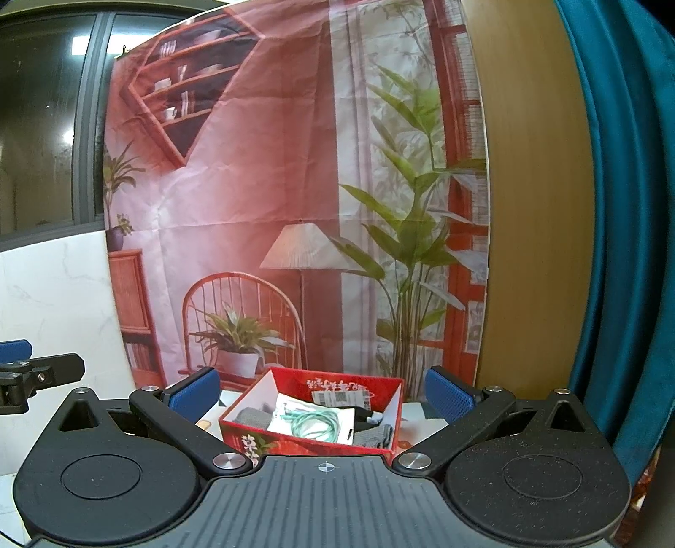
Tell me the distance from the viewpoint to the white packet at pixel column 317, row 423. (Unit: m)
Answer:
The depth is 0.544 m.
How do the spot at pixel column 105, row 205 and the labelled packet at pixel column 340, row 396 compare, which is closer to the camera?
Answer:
The nearer one is the labelled packet at pixel column 340, row 396.
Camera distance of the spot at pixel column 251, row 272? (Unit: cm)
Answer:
It's 90.6 cm away.
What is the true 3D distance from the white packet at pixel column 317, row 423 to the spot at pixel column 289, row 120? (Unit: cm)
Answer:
Roughly 75.6 cm.
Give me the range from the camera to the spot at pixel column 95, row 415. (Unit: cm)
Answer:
Around 6.3 cm.
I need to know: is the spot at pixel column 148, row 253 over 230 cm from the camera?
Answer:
no
